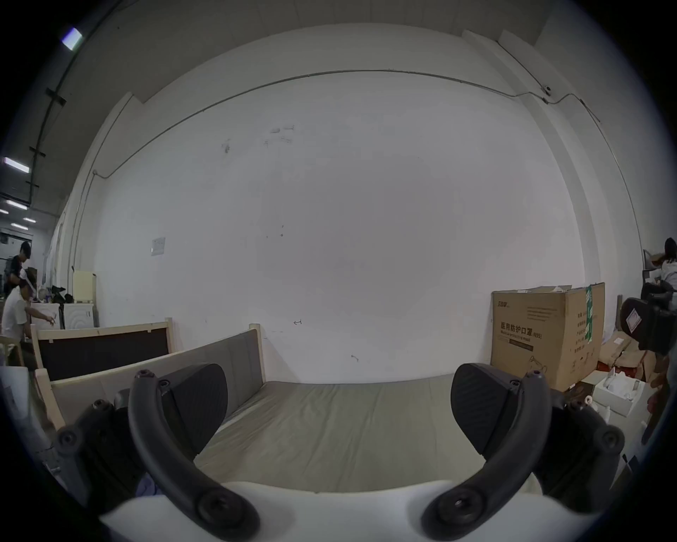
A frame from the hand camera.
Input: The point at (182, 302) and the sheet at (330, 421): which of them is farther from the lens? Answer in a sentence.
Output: That's the point at (182, 302).
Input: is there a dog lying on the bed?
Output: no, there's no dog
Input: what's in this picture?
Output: a wide fisheye view of a bed-like surface with a plain greenish-grey cover against a big white wall, with a cardboard box on the right and black gripper parts in front.
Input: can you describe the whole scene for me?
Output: it's a large indoor room with a tall white wall, seen through a fisheye lens with two black gripper jaws in the foreground. a flat surface with a greenish-grey cover sits in the middle, with padded wooden-framed panels to the left and a cardboard box to the right. a few people can be seen in the background near the edges, and there are strip lights on the ceiling at the left.
